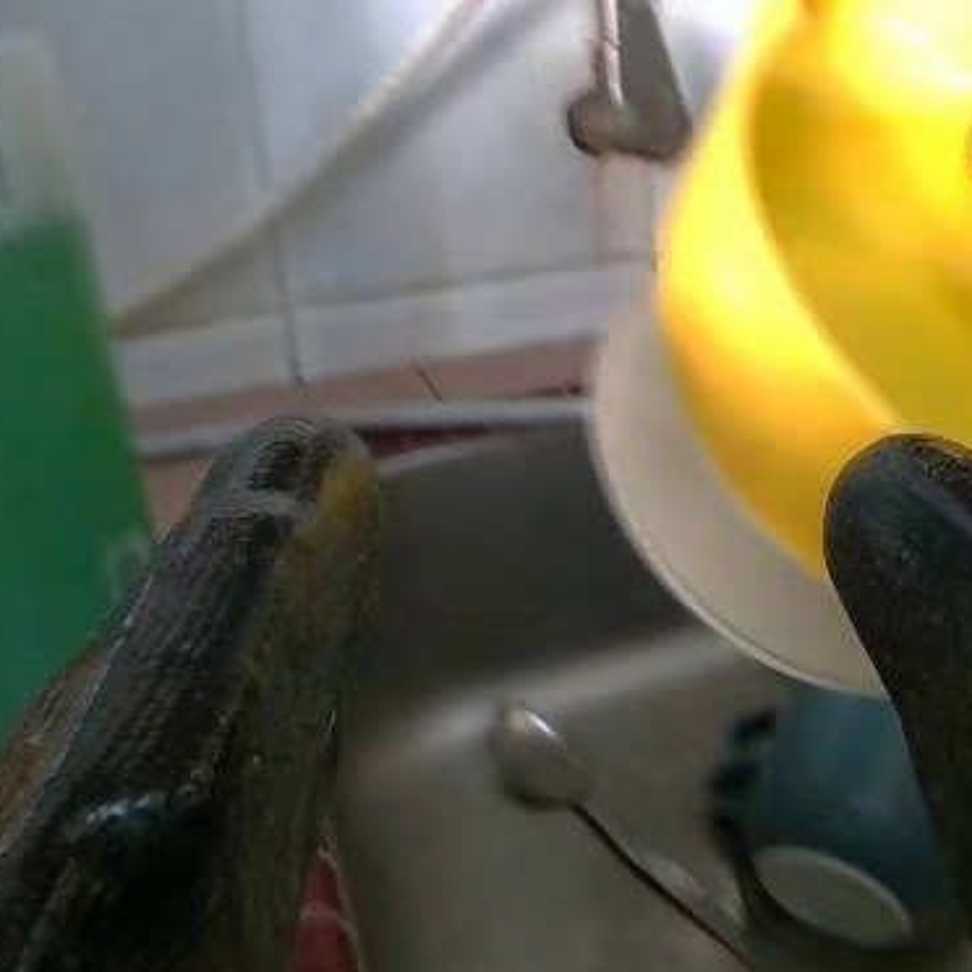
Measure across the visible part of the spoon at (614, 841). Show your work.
Physical size ≈ 12.6 cm
Edge pixels: (494, 721), (706, 933)
Apparent size = √((706 − 494)² + (933 − 721)²) = 300 px
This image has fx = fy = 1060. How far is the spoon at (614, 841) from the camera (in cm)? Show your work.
Depth = focal length × physical size / apparent size = 1060 × 12.6 / 300 = 44.5 cm
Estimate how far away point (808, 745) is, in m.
0.398
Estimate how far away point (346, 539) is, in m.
0.091
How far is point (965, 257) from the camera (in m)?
0.203
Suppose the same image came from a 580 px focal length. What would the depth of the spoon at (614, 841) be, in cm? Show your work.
Depth = focal length × physical size / apparent size = 580 × 12.6 / 300 = 24.4 cm
